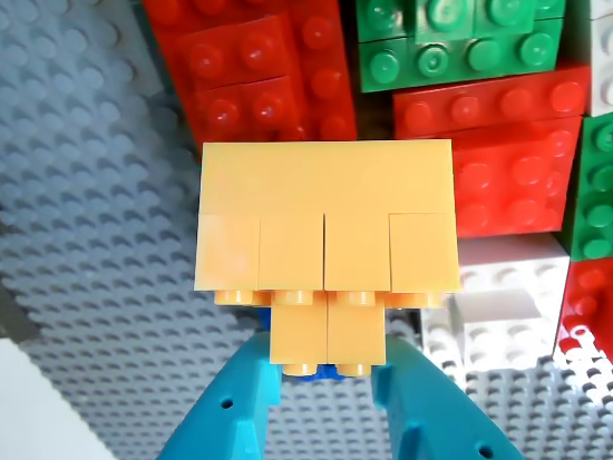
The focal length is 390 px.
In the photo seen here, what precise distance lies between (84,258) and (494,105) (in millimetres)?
117

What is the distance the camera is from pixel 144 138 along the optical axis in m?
0.097

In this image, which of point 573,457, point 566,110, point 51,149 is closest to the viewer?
point 566,110

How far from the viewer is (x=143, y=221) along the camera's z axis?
0.361 ft

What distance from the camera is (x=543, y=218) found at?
0.075 m

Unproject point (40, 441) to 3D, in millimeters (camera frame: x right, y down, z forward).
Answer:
(-133, 106, 192)

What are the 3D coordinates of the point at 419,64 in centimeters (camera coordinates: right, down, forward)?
(1.8, -2.6, 6.3)

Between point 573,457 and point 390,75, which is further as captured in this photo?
point 573,457

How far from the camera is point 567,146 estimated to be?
67mm

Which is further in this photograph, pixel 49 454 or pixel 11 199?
pixel 49 454

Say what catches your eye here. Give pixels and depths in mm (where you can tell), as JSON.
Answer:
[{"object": "orange-yellow brick", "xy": [331, 237]}, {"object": "green brick", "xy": [460, 27], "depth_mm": 53}]

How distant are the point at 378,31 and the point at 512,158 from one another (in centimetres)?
3.0

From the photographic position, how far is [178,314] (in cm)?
13.0

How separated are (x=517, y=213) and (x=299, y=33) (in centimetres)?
5.0

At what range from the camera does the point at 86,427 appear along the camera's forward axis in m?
0.178

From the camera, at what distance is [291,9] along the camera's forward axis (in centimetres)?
6.1

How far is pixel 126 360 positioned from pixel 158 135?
0.093 m

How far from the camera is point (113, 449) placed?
185 millimetres
